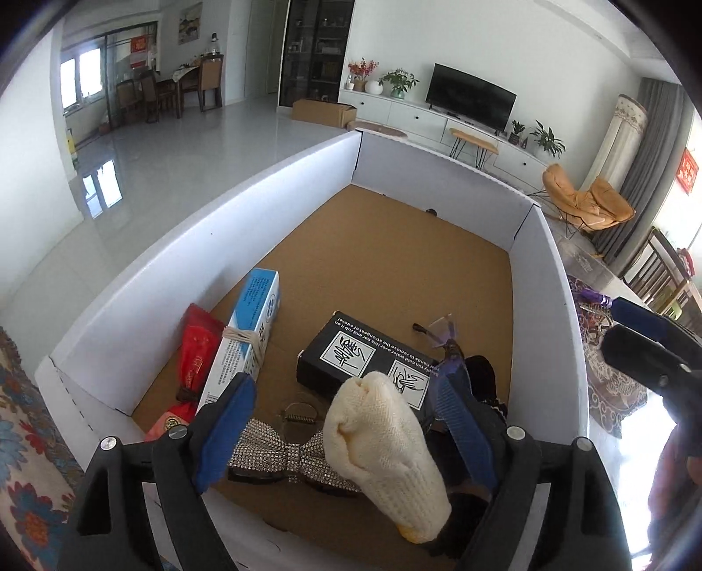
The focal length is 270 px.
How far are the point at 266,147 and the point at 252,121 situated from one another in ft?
3.156

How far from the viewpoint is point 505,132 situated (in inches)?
78.67

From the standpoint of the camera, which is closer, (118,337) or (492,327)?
(118,337)

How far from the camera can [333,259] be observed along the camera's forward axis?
0.996 ft

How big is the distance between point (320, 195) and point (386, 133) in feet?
8.015

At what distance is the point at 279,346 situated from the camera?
0.743 feet

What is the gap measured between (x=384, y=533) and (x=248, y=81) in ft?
15.390

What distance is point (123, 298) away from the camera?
0.439ft

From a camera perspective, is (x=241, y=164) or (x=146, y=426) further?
(x=241, y=164)

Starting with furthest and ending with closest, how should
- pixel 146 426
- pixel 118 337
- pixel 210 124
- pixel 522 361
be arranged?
1. pixel 210 124
2. pixel 522 361
3. pixel 146 426
4. pixel 118 337

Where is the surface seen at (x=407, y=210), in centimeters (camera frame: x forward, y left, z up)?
(40.3, -10.1, 14.9)

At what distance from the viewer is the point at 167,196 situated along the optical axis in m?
1.421

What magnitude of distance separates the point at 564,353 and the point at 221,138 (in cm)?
288.4

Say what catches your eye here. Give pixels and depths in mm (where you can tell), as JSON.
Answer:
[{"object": "cream knitted glove", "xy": [386, 448]}, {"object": "red packet", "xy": [193, 356], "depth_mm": 184}, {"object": "white-walled box", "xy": [228, 220], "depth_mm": 213}, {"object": "blue-and-white carton", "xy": [246, 347], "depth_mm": 180}, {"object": "floral cushion", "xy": [26, 439]}, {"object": "rhinestone bow", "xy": [285, 453]}]

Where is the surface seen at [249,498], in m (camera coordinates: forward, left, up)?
(0.145, 0.066, -0.136)

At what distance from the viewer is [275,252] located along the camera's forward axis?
0.300 metres

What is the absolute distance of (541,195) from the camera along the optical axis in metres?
1.783

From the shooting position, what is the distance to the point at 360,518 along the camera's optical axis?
146 millimetres
